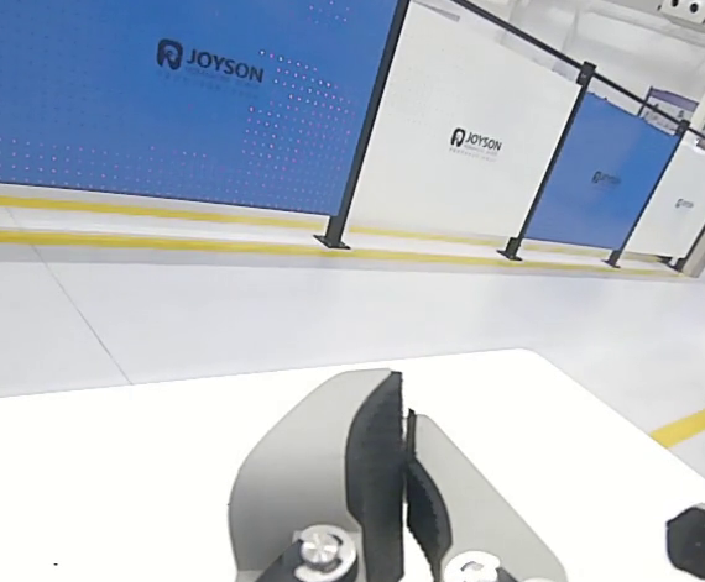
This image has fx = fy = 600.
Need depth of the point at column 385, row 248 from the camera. Approximately 2.954 metres.
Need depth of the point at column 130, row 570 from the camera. Approximately 0.345 metres.
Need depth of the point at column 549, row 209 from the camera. Approximately 3.820 metres.
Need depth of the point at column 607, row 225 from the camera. Approximately 4.301 metres.
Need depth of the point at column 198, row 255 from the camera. Approximately 2.231 metres.
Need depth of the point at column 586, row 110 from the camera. Approximately 3.559 metres.
